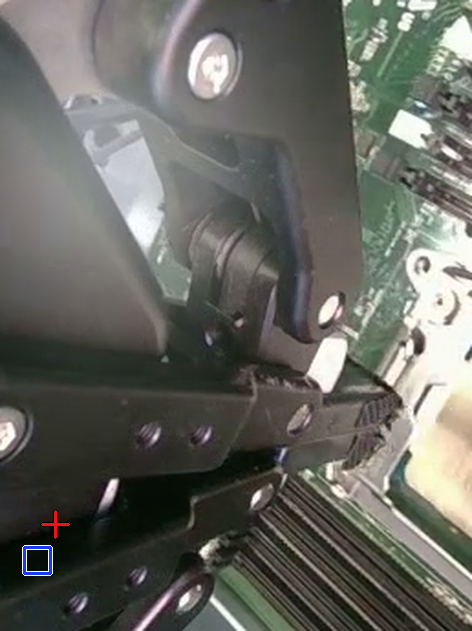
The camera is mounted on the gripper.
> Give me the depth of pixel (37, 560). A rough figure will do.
8 cm
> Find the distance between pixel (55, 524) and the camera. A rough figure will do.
9 cm
